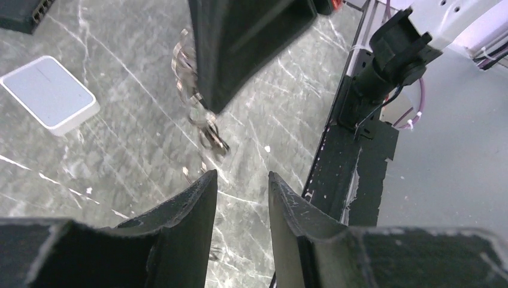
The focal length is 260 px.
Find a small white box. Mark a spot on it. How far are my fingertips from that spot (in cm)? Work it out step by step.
Where the fingertips would meet: pixel (242, 176), depth ≈ 14.9 cm
Small white box: pixel (51, 93), depth ≈ 33.6 cm
Ahead = object depth - fingertip depth = 33.6 - 14.9 = 18.7 cm
Right of the fingertips ≈ -25.9 cm
Down from the fingertips ≈ -8.6 cm
Total distance = sqrt(ahead^2 + right^2 + down^2) = sqrt(18.7^2 + (-25.9)^2 + (-8.6)^2) = 33.1 cm
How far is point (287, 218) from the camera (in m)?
0.082
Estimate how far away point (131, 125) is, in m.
0.364
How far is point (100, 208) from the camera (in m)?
0.314
